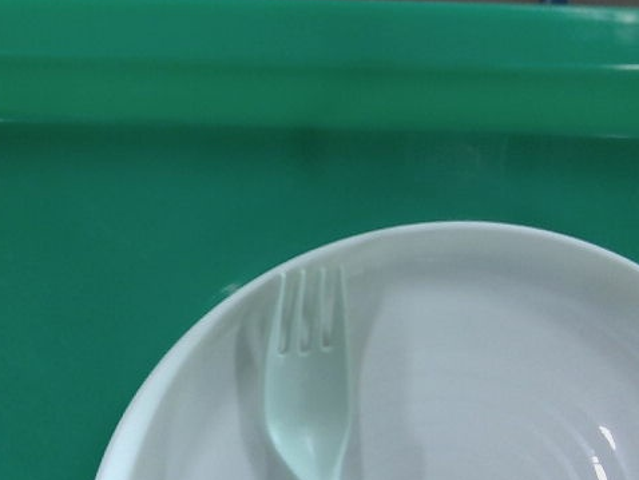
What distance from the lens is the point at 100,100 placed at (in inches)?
6.01

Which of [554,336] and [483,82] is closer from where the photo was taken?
[483,82]

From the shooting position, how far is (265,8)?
134 mm

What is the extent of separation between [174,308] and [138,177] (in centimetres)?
3.7

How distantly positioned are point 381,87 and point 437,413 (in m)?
0.087

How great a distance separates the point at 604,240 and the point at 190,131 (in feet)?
0.381

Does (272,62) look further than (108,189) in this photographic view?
No

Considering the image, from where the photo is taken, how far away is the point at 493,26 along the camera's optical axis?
13.7cm

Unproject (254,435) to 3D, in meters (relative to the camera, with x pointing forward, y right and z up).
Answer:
(0.163, -0.017, -0.052)

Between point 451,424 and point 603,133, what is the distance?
0.088 meters

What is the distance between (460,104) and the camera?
0.511ft

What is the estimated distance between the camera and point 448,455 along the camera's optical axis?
6.66 inches

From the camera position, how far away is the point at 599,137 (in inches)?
6.74

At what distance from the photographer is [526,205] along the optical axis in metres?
0.172

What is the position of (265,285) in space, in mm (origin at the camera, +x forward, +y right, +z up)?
(155, -14, -11)

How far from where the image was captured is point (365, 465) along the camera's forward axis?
0.167m

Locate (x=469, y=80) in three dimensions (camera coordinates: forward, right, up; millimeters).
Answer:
(144, 34, 36)

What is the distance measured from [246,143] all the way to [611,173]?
9.9cm

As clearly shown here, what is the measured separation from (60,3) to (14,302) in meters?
0.081

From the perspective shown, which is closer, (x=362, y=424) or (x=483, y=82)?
(x=483, y=82)

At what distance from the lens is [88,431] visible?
16.9 centimetres
